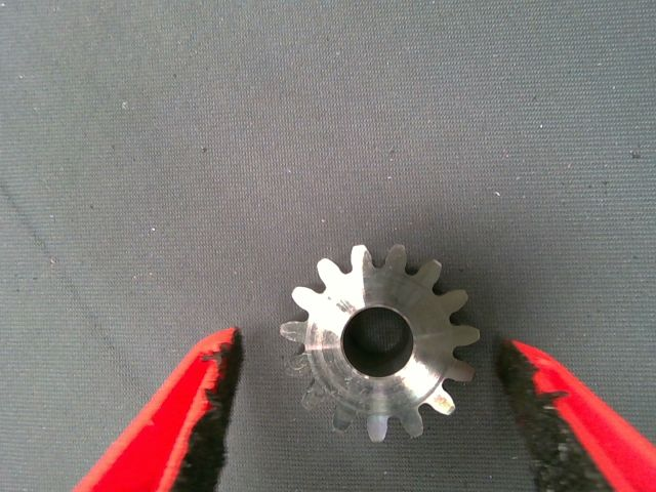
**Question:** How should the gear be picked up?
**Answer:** Center it between the two fingers and close them gently so the teeth don't slip.

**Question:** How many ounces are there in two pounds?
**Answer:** 32 ounces

**Question:** When you look at this picture and think about how far things are from the camera, which would you say is nearer, the spot at (106,239) or the spot at (157,425)?
**Answer:** the spot at (157,425)

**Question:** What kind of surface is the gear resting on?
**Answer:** A flat, grey, finely textured surface

**Question:** Distance of the spot at (561,138) from the lens?
**Answer:** 10.5 centimetres

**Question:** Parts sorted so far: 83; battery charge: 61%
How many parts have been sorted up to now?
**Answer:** So far, 83 parts have been sorted.

**Question:** How far off is the gear located at (379,340) from whoever took this picture?
**Answer:** 10.0 centimetres

**Question:** In three-dimensional space, how far apart are the spot at (406,214) and the gear located at (379,340)?
**Answer:** 3.4 centimetres

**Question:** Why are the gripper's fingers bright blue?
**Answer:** They aren't blue; they're red with dark tips.

